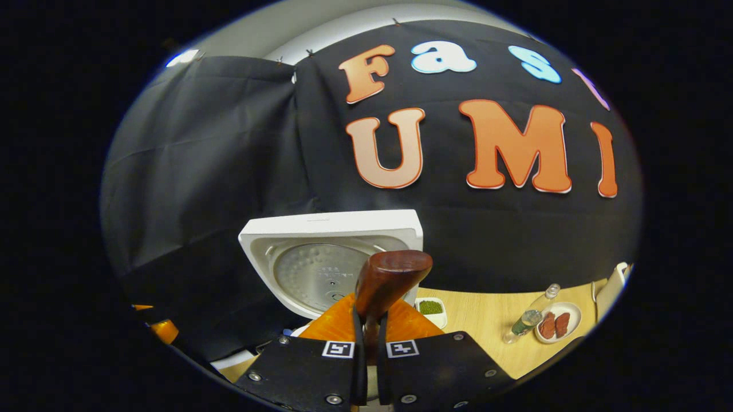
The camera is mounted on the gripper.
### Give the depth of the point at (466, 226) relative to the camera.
51.4cm

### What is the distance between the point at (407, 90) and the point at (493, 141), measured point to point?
33.8cm

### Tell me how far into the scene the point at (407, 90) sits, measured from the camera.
48.8cm

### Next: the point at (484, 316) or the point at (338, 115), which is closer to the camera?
the point at (484, 316)

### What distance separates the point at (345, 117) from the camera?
65.5cm

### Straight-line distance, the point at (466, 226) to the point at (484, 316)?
32.5cm

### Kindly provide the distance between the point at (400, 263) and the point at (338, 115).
77.7cm

